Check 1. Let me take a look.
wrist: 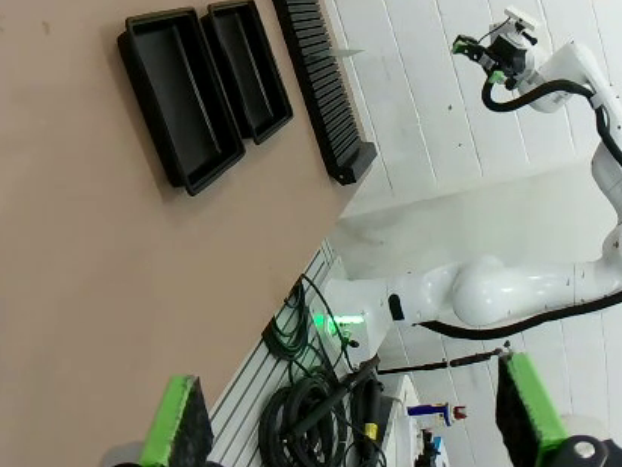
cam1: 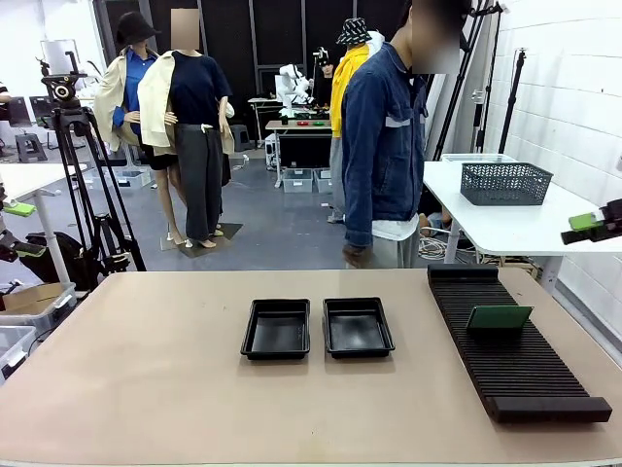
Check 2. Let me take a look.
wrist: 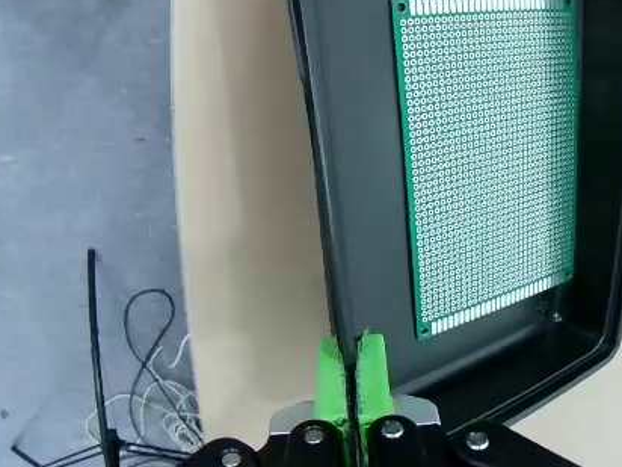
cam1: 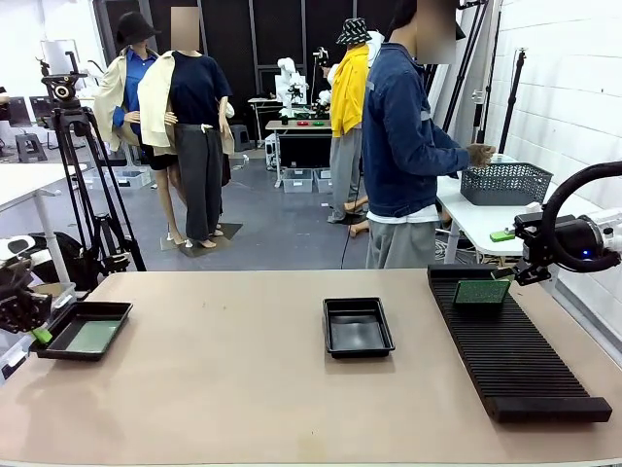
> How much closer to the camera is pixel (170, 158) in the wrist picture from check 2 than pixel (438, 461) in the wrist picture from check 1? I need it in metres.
0.4 m.
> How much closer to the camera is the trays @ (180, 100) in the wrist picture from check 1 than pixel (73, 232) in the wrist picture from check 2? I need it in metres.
0.4 m.
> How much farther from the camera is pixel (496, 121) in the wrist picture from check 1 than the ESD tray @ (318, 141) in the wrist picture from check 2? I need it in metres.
1.9 m.
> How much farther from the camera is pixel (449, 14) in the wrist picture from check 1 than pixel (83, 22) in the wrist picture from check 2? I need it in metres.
1.0 m.
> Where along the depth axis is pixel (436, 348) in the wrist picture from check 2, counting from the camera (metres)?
0.2 m.
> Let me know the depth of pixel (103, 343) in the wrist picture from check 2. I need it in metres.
1.1 m.
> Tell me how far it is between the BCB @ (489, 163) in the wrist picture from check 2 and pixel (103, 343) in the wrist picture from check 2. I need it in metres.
1.1 m.
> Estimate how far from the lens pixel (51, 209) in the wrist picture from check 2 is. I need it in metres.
1.0 m.
